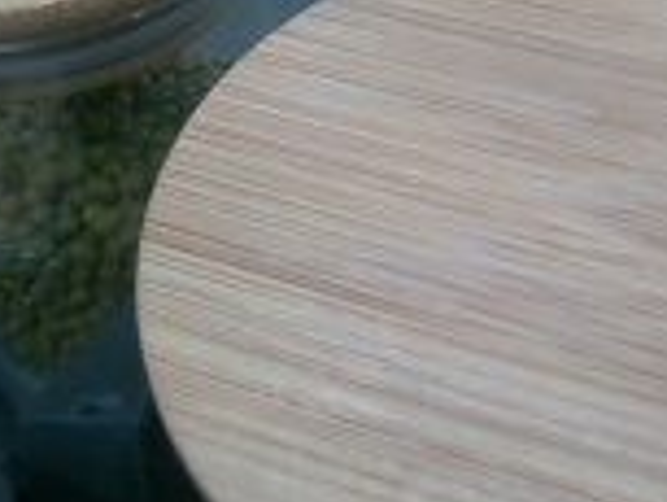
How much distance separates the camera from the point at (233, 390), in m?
0.070 m
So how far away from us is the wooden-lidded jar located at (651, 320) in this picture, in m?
0.068 m
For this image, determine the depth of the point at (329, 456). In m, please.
0.066 m
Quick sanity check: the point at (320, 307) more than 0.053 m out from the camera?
yep
